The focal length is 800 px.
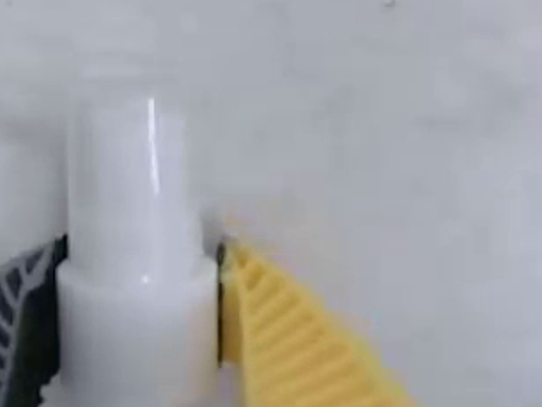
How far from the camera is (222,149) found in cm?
14.5

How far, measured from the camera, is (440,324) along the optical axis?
160 mm

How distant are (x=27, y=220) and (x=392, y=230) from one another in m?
0.069

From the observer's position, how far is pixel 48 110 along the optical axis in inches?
5.53

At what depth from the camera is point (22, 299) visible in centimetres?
10.8

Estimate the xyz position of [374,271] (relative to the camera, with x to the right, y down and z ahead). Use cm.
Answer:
(1.9, 1.3, 15.5)

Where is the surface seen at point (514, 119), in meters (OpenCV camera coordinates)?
(0.043, -0.015, 0.151)

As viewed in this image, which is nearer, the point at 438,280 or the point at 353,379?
the point at 353,379

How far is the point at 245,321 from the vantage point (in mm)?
111

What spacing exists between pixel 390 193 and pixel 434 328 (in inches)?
1.11

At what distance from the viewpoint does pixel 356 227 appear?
0.499ft

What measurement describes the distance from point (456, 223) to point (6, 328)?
0.284 feet

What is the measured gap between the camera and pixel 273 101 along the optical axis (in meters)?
0.143

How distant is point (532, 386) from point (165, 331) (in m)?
0.085

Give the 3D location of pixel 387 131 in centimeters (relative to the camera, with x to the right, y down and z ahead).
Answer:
(2.1, -1.3, 14.8)

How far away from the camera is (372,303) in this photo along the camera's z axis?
157 mm

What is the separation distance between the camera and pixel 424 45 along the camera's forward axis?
0.144 meters

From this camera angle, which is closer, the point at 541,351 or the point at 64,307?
the point at 64,307

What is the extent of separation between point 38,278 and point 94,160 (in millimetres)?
19

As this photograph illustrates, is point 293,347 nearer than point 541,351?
Yes
